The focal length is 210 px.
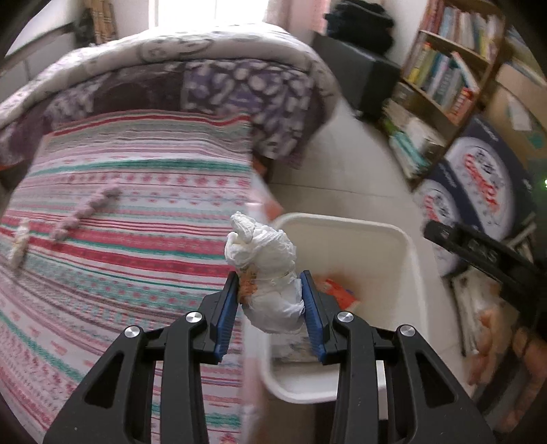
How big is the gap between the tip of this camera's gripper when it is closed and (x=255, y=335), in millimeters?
92

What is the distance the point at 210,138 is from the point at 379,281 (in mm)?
390

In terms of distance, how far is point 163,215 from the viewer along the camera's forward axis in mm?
239

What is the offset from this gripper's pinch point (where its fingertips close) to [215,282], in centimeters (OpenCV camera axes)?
(-5.5, 2.3, 7.6)

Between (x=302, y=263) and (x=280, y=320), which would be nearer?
(x=280, y=320)

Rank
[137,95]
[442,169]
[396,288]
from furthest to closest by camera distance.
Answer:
[442,169]
[137,95]
[396,288]

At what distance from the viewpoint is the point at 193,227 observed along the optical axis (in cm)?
23.7

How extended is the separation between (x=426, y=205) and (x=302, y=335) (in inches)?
26.26

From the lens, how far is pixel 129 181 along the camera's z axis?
255 millimetres

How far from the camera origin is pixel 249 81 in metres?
0.353

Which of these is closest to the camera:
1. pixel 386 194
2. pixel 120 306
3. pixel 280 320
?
pixel 280 320

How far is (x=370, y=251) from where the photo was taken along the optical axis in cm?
31.0

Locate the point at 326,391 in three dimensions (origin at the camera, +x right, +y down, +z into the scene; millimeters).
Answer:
(61, 177, 167)

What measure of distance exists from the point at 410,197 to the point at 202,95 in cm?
82.0

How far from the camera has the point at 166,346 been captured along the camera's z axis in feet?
0.187

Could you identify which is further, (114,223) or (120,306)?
(114,223)

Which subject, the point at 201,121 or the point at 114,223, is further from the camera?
the point at 201,121

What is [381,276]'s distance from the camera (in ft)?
1.063

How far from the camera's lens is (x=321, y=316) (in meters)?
0.079

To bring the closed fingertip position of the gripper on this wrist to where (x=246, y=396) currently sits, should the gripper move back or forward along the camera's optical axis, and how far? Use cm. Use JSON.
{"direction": "forward", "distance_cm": 2.2}

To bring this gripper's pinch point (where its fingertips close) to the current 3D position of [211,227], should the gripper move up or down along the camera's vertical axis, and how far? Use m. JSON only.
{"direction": "up", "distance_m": 0.034}

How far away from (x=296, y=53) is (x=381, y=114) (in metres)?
0.817

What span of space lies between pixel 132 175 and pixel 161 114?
190 mm

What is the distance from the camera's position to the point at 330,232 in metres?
0.281

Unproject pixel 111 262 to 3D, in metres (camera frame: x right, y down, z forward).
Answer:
(-0.188, 0.043, 0.198)

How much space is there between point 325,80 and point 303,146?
0.196m

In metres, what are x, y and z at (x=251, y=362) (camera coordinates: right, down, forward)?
(-0.017, 0.130, 0.171)
